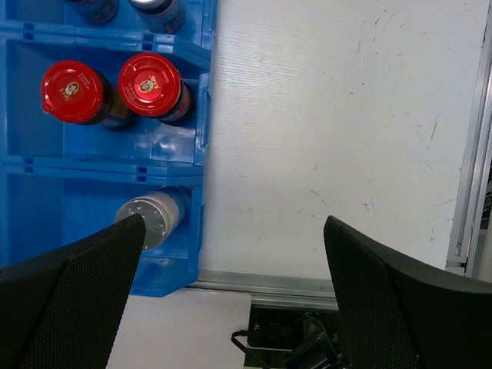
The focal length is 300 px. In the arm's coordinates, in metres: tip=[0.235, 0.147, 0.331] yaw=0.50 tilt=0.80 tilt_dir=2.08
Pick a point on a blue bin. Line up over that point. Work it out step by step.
Blue bin: at (51, 207)
Going straight down, the gripper lands at: (243, 181)
Offset right in the picture ≈ -0.284 m
Offset up in the picture ≈ -0.040 m
Picture right, in the arm's axes = (cos(yaw), sin(yaw)) = (cos(0.50), sin(0.50)) = (0.878, 0.479)
Picture up, in the arm's axes = (-sin(yaw), cos(yaw)) = (-0.479, 0.878)
Move = offset right × picture right + offset up × picture up = -0.284 × (0.878, 0.479) + (-0.040) × (-0.479, 0.878) = (-0.230, -0.171) m
New position = tip + move = (0.235, 0.147) + (-0.230, -0.171) = (0.005, -0.024) m
Distance to move = √((-0.230)² + (-0.171)²) = 0.287 m
Already lined up (within 0.02 m)? 0.287 ≥ 0.02, so no
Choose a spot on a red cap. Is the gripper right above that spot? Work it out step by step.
Red cap: at (149, 81)
Going straight down, the gripper lands at: (243, 181)
Offset right in the picture ≈ -0.099 m
Offset up in the picture ≈ 0.115 m
Picture right, in the arm's axes = (cos(yaw), sin(yaw)) = (cos(0.50), sin(0.50)) = (0.878, 0.479)
Picture up, in the arm's axes = (-sin(yaw), cos(yaw)) = (-0.479, 0.878)
Move = offset right × picture right + offset up × picture up = -0.099 × (0.878, 0.479) + 0.115 × (-0.479, 0.878) = (-0.142, 0.054) m
New position = tip + move = (0.235, 0.147) + (-0.142, 0.054) = (0.093, 0.201) m
Distance to move = √((-0.142)² + 0.054²) = 0.152 m
Lined up (within 0.02 m)? 0.152 ≥ 0.02, so no
